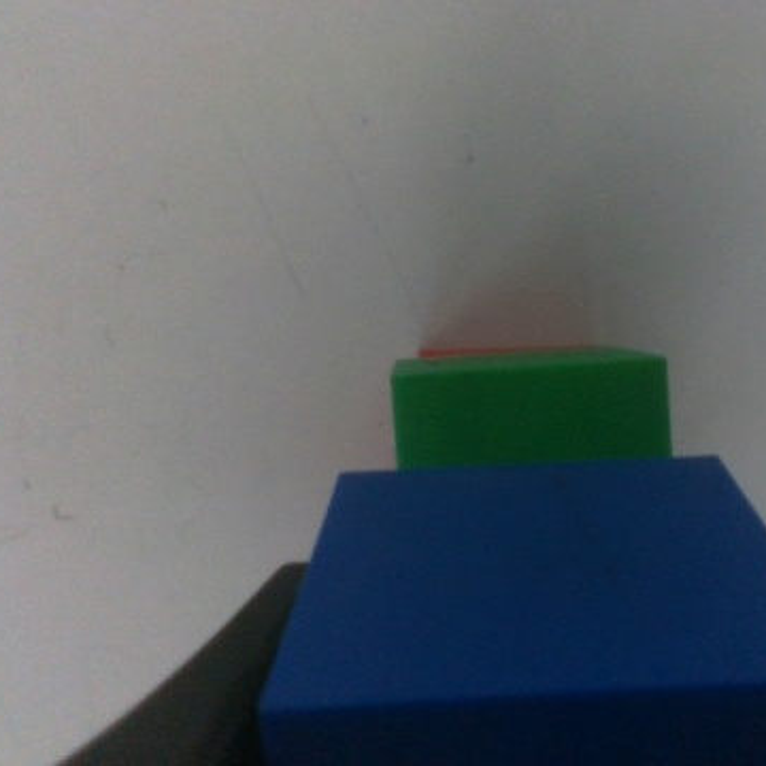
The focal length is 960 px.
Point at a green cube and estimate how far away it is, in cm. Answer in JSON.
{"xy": [530, 411], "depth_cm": 16.4}
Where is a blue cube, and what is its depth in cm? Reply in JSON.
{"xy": [560, 618], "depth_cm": 10.3}
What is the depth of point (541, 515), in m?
0.124
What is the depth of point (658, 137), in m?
0.260
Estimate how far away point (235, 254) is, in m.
0.252
